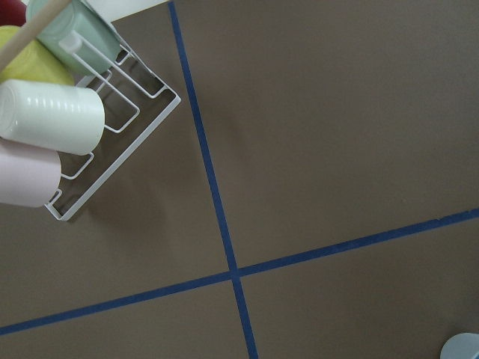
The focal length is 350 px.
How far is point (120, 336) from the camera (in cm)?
41.7
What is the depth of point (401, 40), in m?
0.424
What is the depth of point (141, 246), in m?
0.435
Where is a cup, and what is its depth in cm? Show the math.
Position in the image: (58, 117)
Endpoints: (46, 147), (54, 84)
Apparent size = √((54 − 46)² + (147 − 84)²) = 64 px
Real size ≈ 6.3 cm
Depth = focal length × real size ÷ apparent size = 350 × 6.3 ÷ 64 = 34.5 cm
